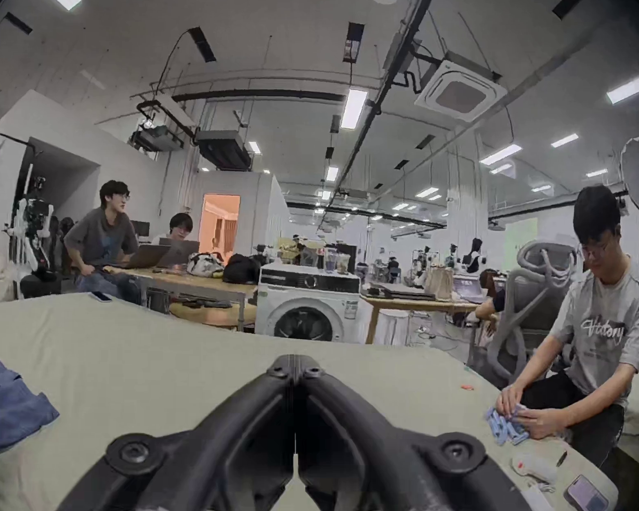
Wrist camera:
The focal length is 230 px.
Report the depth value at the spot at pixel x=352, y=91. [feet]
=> 9.6 feet
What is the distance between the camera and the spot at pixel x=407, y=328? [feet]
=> 7.5 feet
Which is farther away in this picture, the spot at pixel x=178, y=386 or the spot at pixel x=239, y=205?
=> The spot at pixel x=239, y=205
